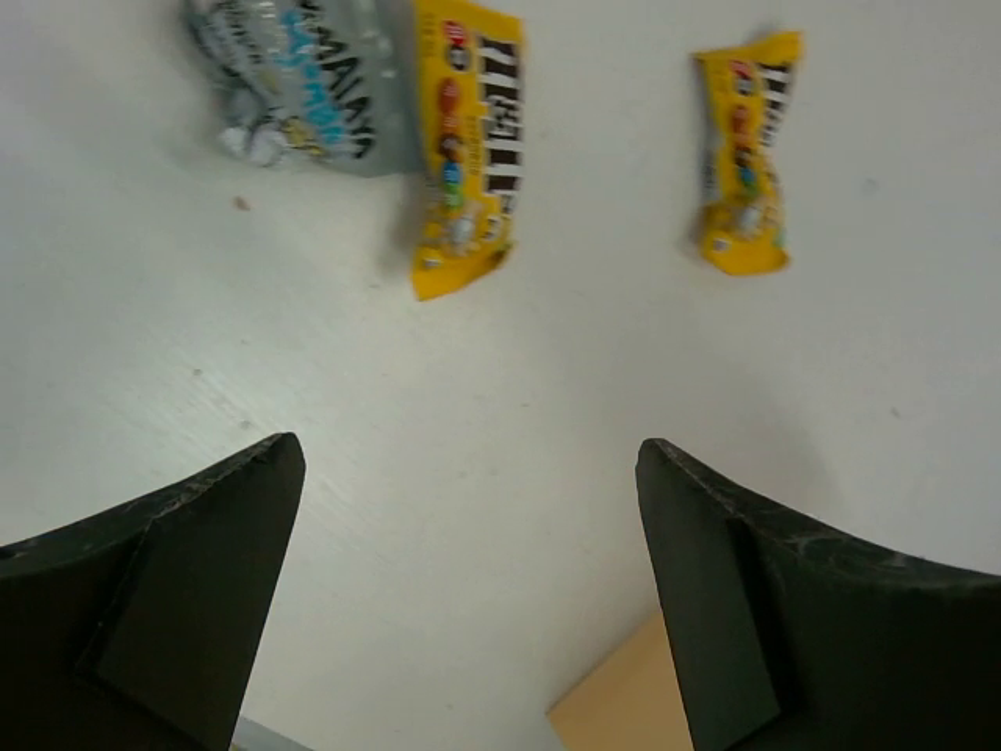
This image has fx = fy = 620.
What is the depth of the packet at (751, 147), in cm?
35.0
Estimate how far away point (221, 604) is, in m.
0.11
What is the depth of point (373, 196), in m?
0.29
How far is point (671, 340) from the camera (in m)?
0.40
